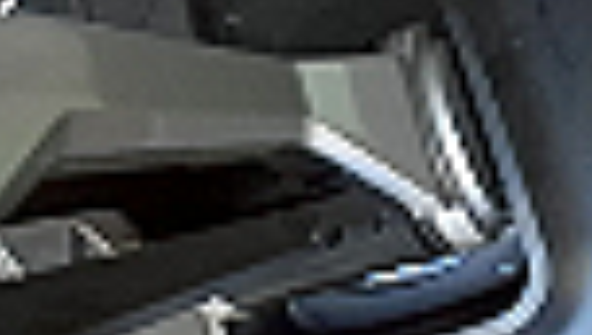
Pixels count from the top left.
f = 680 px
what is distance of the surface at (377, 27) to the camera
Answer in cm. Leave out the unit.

46.4

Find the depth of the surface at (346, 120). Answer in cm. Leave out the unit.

27.9

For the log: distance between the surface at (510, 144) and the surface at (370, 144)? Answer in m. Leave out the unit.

0.116

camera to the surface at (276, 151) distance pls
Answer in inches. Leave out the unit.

10.3

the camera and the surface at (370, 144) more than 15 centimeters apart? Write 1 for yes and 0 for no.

1

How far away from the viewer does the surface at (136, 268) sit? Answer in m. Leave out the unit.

0.180

